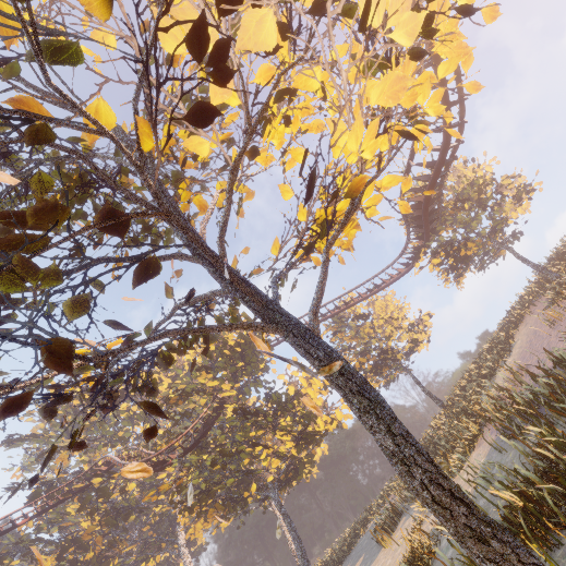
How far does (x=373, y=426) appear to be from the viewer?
415 centimetres

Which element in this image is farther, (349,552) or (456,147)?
(349,552)

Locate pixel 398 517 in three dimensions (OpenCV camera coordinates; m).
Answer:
(7.48, 15.15, 21.67)

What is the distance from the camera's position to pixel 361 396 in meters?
4.25

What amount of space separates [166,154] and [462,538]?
414 inches

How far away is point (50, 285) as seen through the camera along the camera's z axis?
323cm

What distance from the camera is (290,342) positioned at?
4.80 m

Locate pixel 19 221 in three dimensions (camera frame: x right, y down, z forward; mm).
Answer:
(-2154, -491, 2958)

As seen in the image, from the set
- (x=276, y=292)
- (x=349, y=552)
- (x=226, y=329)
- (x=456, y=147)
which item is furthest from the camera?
(x=349, y=552)

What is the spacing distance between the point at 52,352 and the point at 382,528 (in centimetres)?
2347

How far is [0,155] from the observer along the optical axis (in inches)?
300

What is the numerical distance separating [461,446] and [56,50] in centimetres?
1982

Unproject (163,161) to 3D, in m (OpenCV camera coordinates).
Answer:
(-3.42, -3.45, 10.29)

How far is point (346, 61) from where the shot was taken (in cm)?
580

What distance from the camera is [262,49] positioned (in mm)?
3662

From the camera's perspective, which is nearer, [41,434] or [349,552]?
[349,552]

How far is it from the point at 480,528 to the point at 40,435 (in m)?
58.8

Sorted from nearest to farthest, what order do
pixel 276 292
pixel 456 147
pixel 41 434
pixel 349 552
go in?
pixel 276 292 < pixel 456 147 < pixel 349 552 < pixel 41 434

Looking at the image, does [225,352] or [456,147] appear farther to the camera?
[225,352]

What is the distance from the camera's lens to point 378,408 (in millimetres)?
4197

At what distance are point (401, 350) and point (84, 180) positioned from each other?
91.0 ft

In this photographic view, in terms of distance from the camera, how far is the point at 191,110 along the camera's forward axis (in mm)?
3484

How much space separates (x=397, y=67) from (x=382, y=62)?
255 millimetres
